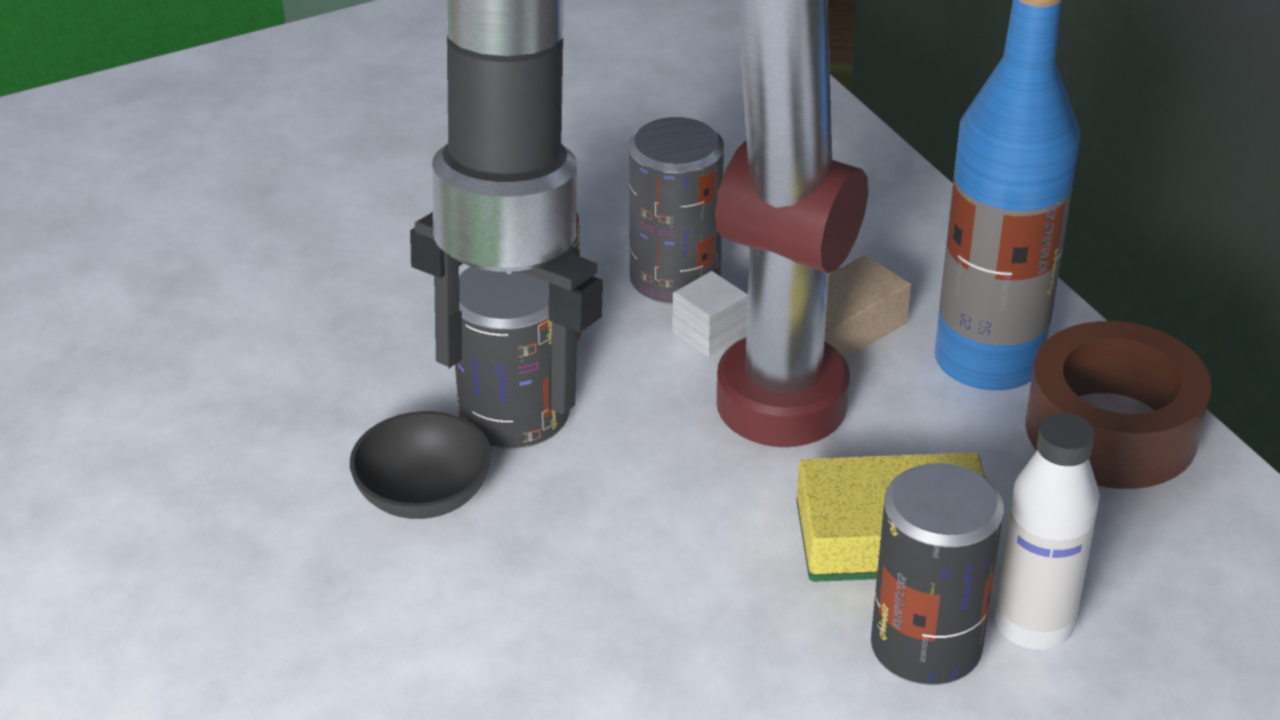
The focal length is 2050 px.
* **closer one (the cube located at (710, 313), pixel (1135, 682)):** Pixel (1135, 682)
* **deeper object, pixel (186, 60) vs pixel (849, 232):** Pixel (186, 60)
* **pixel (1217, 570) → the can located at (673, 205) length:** 1.4 ft
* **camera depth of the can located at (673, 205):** 4.6 ft
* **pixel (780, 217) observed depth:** 4.1 ft
